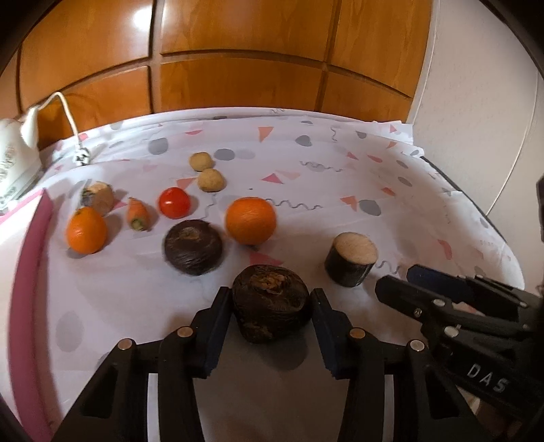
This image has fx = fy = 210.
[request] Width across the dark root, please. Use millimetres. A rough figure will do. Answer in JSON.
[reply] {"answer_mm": 41}
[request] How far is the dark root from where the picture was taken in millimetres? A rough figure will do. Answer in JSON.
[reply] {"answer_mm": 99}
